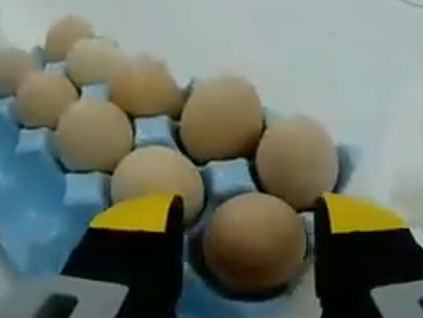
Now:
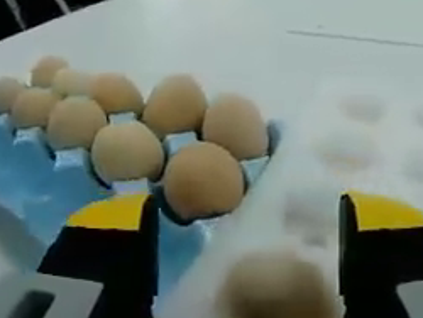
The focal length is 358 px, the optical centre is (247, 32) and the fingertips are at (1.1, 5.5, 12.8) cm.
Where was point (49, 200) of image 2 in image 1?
[58, 236]
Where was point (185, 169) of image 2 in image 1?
[232, 227]
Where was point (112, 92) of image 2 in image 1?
[142, 86]
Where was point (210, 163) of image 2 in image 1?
[266, 221]
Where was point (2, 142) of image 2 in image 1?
[8, 138]
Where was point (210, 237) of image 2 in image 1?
out of view
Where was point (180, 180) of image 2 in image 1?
[224, 240]
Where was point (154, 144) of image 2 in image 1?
[194, 178]
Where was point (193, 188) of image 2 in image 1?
[241, 253]
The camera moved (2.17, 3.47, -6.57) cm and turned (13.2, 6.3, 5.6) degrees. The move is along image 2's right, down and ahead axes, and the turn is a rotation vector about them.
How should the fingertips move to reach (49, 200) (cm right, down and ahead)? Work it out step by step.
In image 1: (58, 236)
Lens distortion: too large to triangulate
Estimated depth: about 15.8 cm
Right of the camera: about -10.8 cm
Down from the camera: about 9.2 cm
From the fingertips = (right, down, depth) - fingertips = (-10.8, 9.2, 15.8) - (1.1, 5.5, 12.8) = (-11.9, 3.7, 3.0) cm
Would closing now pinch that exact spot? no
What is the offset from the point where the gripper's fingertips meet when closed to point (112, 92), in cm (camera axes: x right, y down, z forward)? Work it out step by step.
In image 1: (142, 86)
Lens distortion: large, but it mostly cancels out here
With the camera's turn undone = (142, 86) rotated by (-13.2, -6.3, -5.6) degrees = (99, 193)
Shift in y = 193 - 92 = 101 px
Pixels from centre = 193 - 32 = 161 px
Depth = (focal length * move down - pixels from centre * move ahead) / shift = (358 * 3.47 - 161 * (-6.57)) / 101 = (1242.26 - (-1057.77)) / 101 = 2300.03 / 101 = 22.8 cm
Right of the camera: about -9.2 cm
Down from the camera: about 4.0 cm
From the fingertips = (right, down, depth) - fingertips = (-9.2, 4.0, 22.8) - (1.1, 5.5, 12.8) = (-10.3, -1.5, 10.0) cm
Would closing now pinch that exact spot? no
